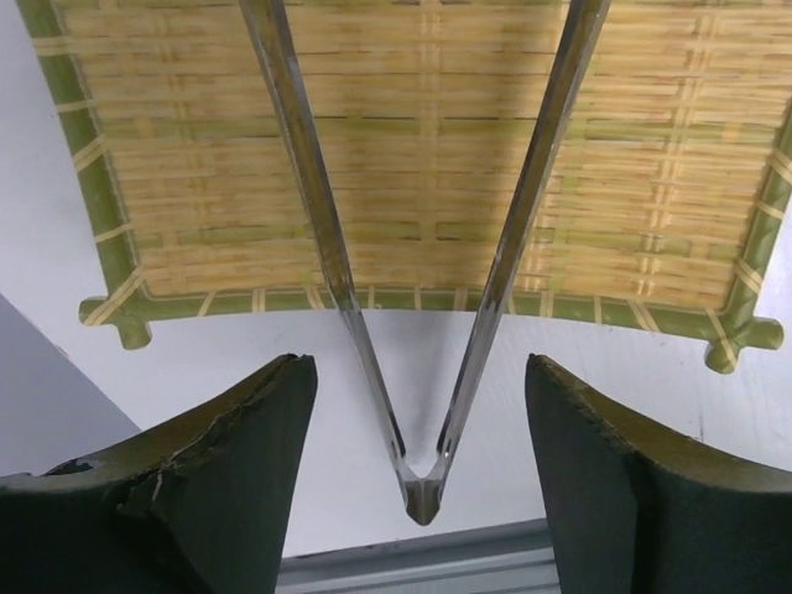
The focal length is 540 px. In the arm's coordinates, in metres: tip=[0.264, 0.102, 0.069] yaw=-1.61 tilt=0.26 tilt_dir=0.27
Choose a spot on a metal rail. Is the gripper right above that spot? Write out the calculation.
Metal rail: at (421, 569)
Going straight down, the gripper lands at: (426, 285)
Gap right in the picture ≈ -0.003 m
Gap up in the picture ≈ -0.218 m
Picture right, in the arm's axes = (cos(yaw), sin(yaw)) = (cos(-1.61), sin(-1.61)) = (-0.039, -0.999)
Picture up, in the arm's axes = (-sin(yaw), cos(yaw)) = (0.999, -0.039)
Move = gap right × picture right + gap up × picture up = -0.003 × (-0.039, -0.999) + (-0.218) × (0.999, -0.039) = (-0.218, 0.011) m
Target = tip + move = (0.264, 0.102) + (-0.218, 0.011) = (0.046, 0.113) m
Distance to move = √((-0.218)² + 0.011²) = 0.218 m
Lined up (within 0.02 m)? 0.218 ≥ 0.02, so no
